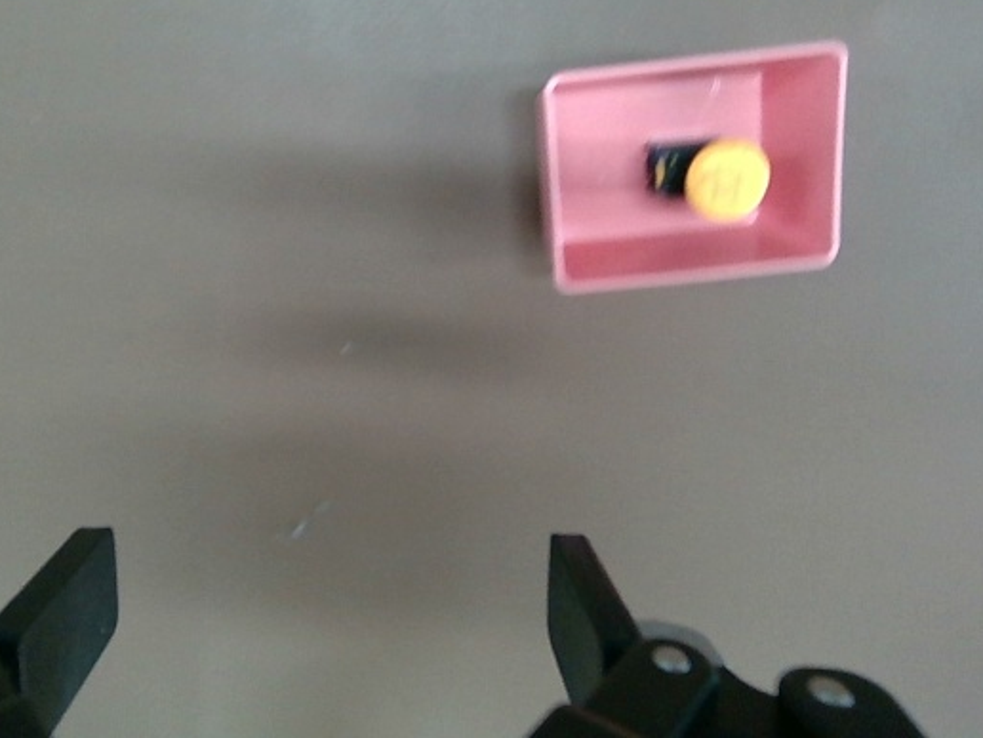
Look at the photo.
> Is the yellow button at pixel <728, 174> closer to the image's left edge than to its right edge?
no
> Is the yellow button at pixel <728, 174> more or less of a hazard to an arm working on the left side of the view than to one on the right?
less
